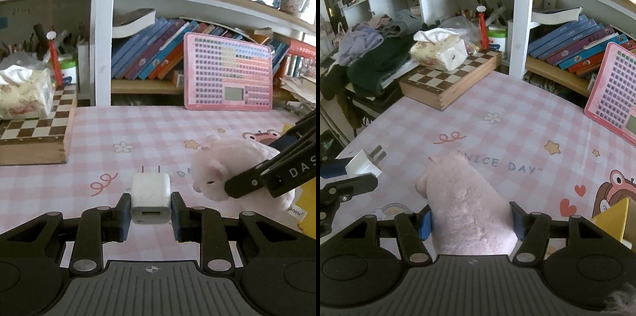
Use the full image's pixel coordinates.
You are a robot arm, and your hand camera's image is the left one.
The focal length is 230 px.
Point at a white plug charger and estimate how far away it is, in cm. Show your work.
Pixel: (151, 195)
Edges: (130, 195), (170, 196)
Apparent span = √((170 − 130)² + (196 − 195)²) = 40 px
Actual span ≈ 2.4 cm
Depth = focal length × actual span / apparent span = 230 × 2.4 / 40 = 13.8 cm
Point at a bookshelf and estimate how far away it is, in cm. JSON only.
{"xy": [146, 60], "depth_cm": 62.9}
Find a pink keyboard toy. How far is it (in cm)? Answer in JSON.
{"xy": [227, 72], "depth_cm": 62.2}
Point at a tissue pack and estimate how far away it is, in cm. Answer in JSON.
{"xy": [22, 93], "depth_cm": 36.6}
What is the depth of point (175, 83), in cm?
64.4
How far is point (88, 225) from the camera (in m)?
0.084
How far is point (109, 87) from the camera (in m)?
0.569
